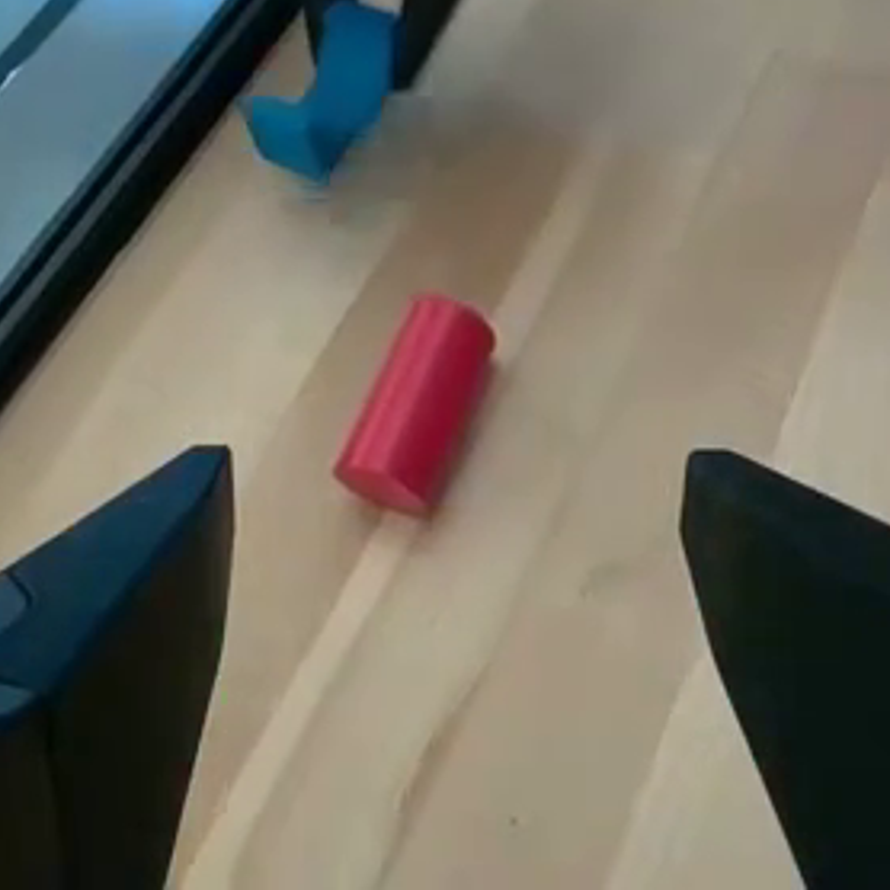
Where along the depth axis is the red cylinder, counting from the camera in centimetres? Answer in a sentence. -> The camera is separated from the red cylinder by 28.9 centimeters.
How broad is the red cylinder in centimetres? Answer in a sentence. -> The true width of the red cylinder is 3.0 centimeters.
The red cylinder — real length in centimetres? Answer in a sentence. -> The object referred to as the red cylinder is roughly 6.3 centimeters long.
